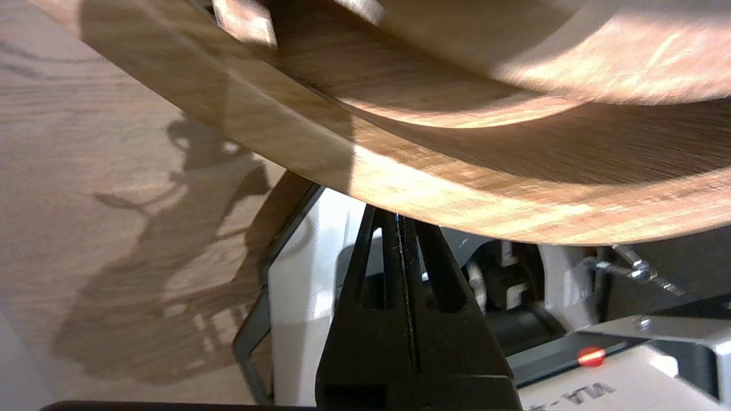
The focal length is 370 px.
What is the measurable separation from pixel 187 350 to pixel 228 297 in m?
0.154

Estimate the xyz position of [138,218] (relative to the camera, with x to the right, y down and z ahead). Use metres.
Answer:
(-0.409, 0.014, 0.666)

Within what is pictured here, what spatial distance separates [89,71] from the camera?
1.805ft

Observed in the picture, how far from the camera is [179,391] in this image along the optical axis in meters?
0.831

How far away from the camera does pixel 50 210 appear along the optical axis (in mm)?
621

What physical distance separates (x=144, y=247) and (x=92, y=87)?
28.5cm

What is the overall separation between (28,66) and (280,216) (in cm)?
43.2

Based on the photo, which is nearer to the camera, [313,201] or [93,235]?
[313,201]

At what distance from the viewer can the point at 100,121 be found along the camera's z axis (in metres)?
0.585

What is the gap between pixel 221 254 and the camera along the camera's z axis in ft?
2.420

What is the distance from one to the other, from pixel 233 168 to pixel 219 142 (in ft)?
0.177

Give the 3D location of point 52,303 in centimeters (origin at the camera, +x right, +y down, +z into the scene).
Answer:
(-58.0, 17.3, 68.6)

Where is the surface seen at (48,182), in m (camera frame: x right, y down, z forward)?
(-0.516, -0.045, 0.601)

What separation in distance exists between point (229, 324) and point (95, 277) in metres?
0.266

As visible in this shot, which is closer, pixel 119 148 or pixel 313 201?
pixel 313 201

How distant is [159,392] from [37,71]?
67.0cm

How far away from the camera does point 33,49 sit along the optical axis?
52.1 centimetres

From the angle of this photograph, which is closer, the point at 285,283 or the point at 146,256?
the point at 285,283

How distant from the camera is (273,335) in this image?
52.4 cm

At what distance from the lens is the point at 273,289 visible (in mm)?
504

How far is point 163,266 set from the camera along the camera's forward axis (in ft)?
2.342
